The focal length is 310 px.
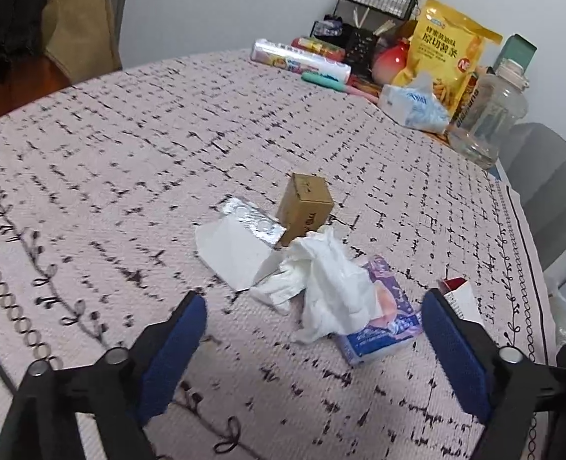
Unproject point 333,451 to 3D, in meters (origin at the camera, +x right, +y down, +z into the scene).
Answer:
(0.023, 0.118, 0.130)

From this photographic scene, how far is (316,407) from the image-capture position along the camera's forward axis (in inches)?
5.83

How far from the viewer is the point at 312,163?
323 millimetres

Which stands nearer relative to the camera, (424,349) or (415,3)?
(424,349)

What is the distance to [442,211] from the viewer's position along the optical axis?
33.5cm

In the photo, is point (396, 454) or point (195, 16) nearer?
point (396, 454)

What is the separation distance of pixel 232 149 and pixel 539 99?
1.018 metres

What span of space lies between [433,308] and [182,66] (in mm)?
502

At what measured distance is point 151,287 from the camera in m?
0.173

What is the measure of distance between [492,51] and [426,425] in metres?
1.035

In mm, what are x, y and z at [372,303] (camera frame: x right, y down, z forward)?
(49, 41, 162)

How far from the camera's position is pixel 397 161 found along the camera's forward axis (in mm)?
393

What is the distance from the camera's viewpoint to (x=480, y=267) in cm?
27.9

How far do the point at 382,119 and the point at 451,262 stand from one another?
0.323 m

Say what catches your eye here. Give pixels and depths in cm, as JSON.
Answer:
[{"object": "crumpled white tissue", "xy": [328, 285], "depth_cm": 15.3}, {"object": "patterned tablecloth", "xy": [112, 171], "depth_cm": 22.9}, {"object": "flat white paper", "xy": [232, 251], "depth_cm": 18.7}, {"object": "small brown box", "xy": [305, 202], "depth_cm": 20.0}, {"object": "foil blister strip", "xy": [251, 221], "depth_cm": 19.2}, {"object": "purple tissue pack", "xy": [383, 325], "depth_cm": 17.4}]

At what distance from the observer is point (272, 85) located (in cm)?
45.8

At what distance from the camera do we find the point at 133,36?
1.308 metres

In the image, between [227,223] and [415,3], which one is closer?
[227,223]
